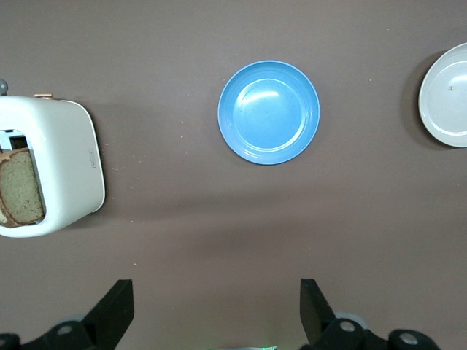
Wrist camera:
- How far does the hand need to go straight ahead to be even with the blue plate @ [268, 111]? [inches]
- 16.3 inches.
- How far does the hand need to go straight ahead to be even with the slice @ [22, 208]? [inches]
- 9.8 inches.
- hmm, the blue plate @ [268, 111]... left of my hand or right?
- Right.
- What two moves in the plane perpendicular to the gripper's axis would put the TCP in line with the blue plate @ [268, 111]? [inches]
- 2.9 inches to the right, 6.3 inches up.
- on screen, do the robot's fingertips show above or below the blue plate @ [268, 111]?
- Below.
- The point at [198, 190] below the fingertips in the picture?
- No.
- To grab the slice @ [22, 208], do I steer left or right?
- Left.
